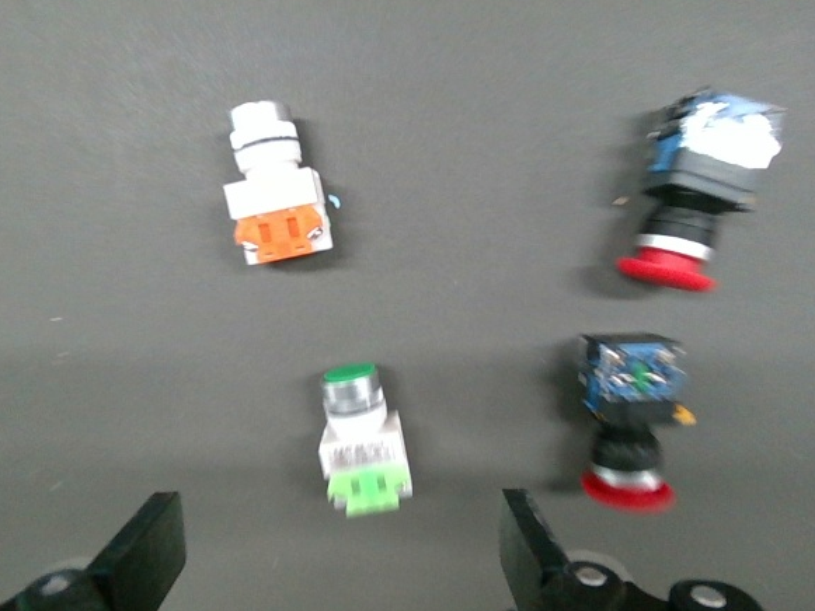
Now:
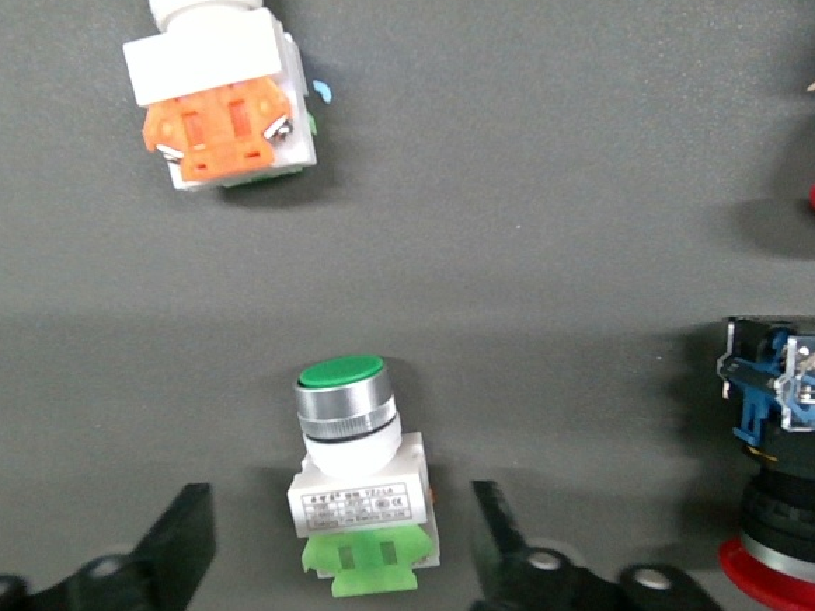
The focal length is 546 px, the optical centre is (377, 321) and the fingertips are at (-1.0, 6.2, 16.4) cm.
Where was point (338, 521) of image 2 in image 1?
[350, 464]
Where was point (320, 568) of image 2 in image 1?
[338, 494]
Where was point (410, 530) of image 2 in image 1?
[394, 468]
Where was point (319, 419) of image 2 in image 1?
[337, 400]
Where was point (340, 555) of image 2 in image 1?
[351, 485]
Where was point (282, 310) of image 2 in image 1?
[308, 335]
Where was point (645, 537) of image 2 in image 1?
[540, 472]
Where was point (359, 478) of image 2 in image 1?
[363, 438]
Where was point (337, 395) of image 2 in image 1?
[348, 386]
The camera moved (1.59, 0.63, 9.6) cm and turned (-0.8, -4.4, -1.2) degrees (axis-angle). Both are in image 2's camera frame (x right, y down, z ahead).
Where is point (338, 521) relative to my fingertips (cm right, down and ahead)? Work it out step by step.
Match in image 1: (350, 464)
Lens distortion: small
Without the rotation = (350, 464) rotated by (0.8, 4.4, 1.2) degrees = (389, 456)
Parallax in y = 456 − 521 = -65 px
Pixels from centre = 456 − 321 = 135 px
Depth = (focal length × move down − pixels from centre × move ahead) ÷ parallax = (546 × 0.63 − 135 × 9.6) ÷ (-65) = (343.98 − 1296) ÷ (-65) = -952.02 ÷ (-65) = 14.6 cm
Right of the camera = (x − centre x) × depth ÷ focal length = (338 − 377) × 14.6 ÷ 546 = -1.0 cm
Down from the camera = (y − centre y) × depth ÷ focal length = (521 − 321) × 14.6 ÷ 546 = 5.3 cm
From the fingertips = (right, down, depth) − fingertips = (-1.0, 5.3, 14.6) − (-1.0, 6.2, 16.4) = (0.0, -0.9, -1.8) cm
Between the fingers? yes
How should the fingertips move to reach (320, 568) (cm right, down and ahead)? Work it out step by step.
Match in image 1: (338, 494)
Lens distortion: small
Without the rotation = (338, 494) rotated by (0.8, 4.4, 1.2) degrees = (377, 485)
Parallax in y = 485 − 568 = -83 px
Pixels from centre = 485 − 321 = 164 px
Depth = (focal length × move down − pixels from centre × move ahead) ÷ parallax = (546 × 0.63 − 164 × 9.6) ÷ (-83) = (343.98 − 1574.4) ÷ (-83) = -1230.42 ÷ (-83) = 14.8 cm
Right of the camera = (x − centre x) × depth ÷ focal length = (320 − 377) × 14.8 ÷ 546 = -1.5 cm
Down from the camera = (y − centre y) × depth ÷ focal length = (568 − 321) × 14.8 ÷ 546 = 6.7 cm
From the fingertips = (right, down, depth) − fingertips = (-1.5, 6.7, 14.8) − (-1.0, 6.2, 16.4) = (-0.5, 0.5, -1.6) cm
Between the fingers? yes
